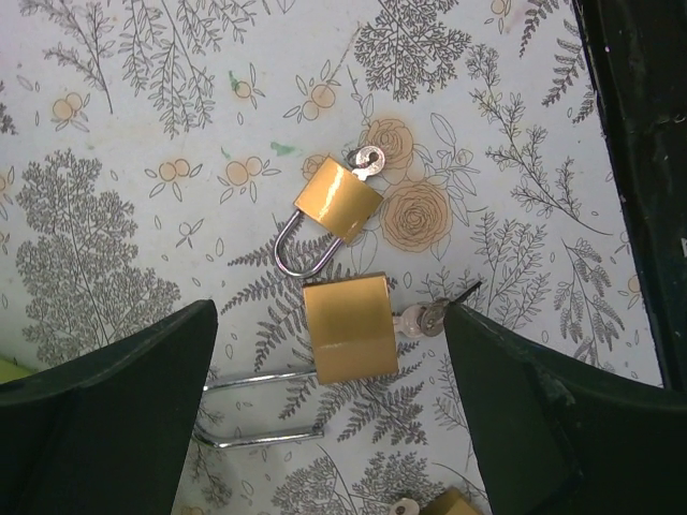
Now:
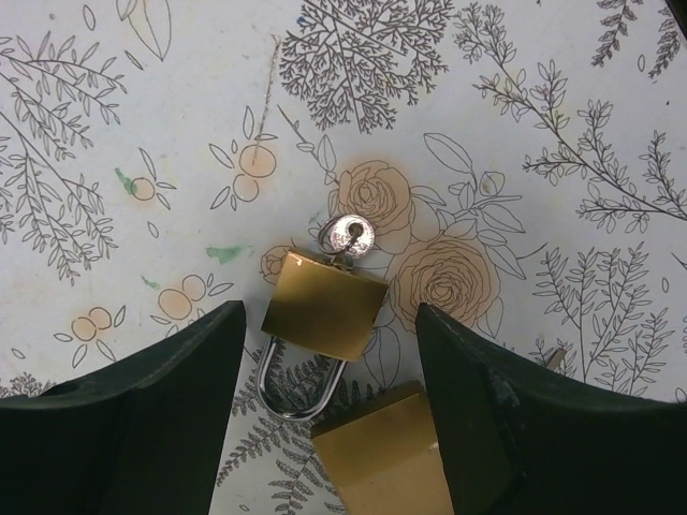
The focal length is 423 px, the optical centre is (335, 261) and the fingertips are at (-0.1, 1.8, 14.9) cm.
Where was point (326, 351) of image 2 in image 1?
[331, 229]
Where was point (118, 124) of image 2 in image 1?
[241, 43]
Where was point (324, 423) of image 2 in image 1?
[312, 284]
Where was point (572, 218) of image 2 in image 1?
[507, 195]
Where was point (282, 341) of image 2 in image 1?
[302, 220]
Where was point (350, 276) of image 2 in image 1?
[364, 185]
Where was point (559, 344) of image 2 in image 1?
[479, 278]
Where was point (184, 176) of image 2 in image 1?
[272, 90]
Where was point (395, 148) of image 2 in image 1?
[411, 116]
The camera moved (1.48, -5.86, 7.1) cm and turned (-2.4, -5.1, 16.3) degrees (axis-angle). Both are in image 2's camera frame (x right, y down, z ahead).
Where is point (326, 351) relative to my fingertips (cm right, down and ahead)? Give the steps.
Match in image 1: (331, 229)
Lens distortion: small
Corrected for the turn = (331, 229) rotated by (2.4, 5.1, -16.3) degrees = (357, 208)
Parallax in y = 208 − 351 = -143 px
Pixels from centre = 208 − 261 = -53 px
Depth = (focal length × move down − pixels from centre × move ahead) ÷ parallax = (423 × (-5.86) − (-53) × 7.1) ÷ (-143) = (-2478.78 − (-376.3)) ÷ (-143) = -2102.48 ÷ (-143) = 14.7 cm
Right of the camera = (x − centre x) × depth ÷ focal length = (326 − 335) × 14.7 ÷ 423 = -0.3 cm
Down from the camera = (y − centre y) × depth ÷ focal length = (351 − 261) × 14.7 ÷ 423 = 3.1 cm
From the fingertips = (right, down, depth) − fingertips = (-0.3, 3.1, 14.7) − (-0.1, 1.8, 14.9) = (-0.2, 1.3, -0.2) cm
Between the fingers? yes
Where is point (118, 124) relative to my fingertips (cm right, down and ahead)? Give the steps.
Match in image 1: (241, 43)
Lens distortion: small
Corrected for the turn = (241, 43) rotated by (2.4, 5.1, -16.3) degrees = (218, 56)
Parallax in x = 218 − 118 = 100 px
Pixels from centre = 218 − 335 = -117 px
Depth = (focal length × move right − pixels from centre × move ahead) ÷ parallax = (423 × 1.48 − (-117) × 7.1) ÷ 100 = (626.04 − (-830.7)) ÷ 100 = 1456.74 ÷ 100 = 14.6 cm
Right of the camera = (x − centre x) × depth ÷ focal length = (118 − 335) × 14.6 ÷ 423 = -7.5 cm
Down from the camera = (y − centre y) × depth ÷ focal length = (124 − 261) × 14.6 ÷ 423 = -4.7 cm
From the fingertips = (right, down, depth) − fingertips = (-7.5, -4.7, 14.6) − (-0.1, 1.8, 14.9) = (-7.4, -6.5, -0.3) cm
Between the fingers? no
